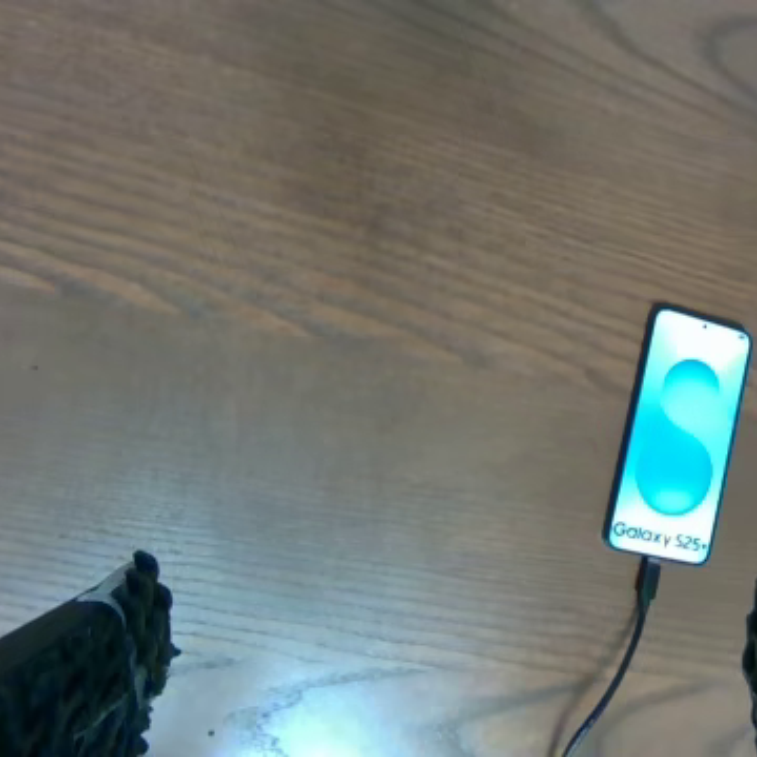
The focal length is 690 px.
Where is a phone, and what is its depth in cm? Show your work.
Pixel: (661, 518)
Opposite edges: (654, 555), (704, 316)
Span in pixels = √((704 − 654)² + (555 − 316)²) = 244 px
Physical span ≈ 15.8 cm
Distance = focal length × physical span ÷ span in pixels = 690 × 15.8 ÷ 244 = 44.7 cm
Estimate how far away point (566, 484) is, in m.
0.427
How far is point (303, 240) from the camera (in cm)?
38.7
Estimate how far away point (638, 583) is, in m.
0.438
